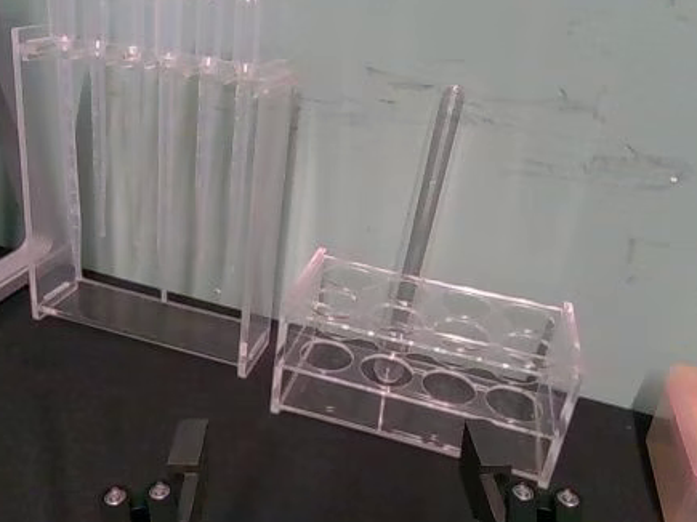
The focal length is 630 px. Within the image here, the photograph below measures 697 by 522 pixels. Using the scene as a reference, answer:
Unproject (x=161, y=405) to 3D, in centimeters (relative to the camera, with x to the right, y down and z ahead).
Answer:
(-10.5, 8.1, 35.0)

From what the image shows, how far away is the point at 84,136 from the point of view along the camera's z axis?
1.406 ft

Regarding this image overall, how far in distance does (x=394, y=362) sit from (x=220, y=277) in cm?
14.1

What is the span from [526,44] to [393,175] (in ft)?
0.346

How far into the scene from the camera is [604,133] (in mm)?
351

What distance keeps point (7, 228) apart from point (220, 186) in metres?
0.199

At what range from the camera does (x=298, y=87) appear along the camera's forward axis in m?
0.382

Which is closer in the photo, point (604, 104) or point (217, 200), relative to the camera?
point (604, 104)

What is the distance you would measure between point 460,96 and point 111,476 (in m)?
0.273

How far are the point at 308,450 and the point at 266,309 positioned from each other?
0.111m

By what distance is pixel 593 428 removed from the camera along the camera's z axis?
39.3 cm

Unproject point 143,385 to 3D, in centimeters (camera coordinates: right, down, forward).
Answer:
(-12.0, 7.3, 36.4)

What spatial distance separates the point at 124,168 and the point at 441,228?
22.4 cm

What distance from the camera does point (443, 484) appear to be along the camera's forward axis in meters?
0.333

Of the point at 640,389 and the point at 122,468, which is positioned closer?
the point at 122,468

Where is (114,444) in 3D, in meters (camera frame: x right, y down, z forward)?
(-0.120, 0.094, 0.319)

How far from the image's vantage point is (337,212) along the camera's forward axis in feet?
1.343

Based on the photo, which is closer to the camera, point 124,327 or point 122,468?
point 122,468

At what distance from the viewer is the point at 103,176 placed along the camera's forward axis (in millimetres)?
440

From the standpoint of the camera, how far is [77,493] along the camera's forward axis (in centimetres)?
28.8

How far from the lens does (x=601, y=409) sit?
1.348ft
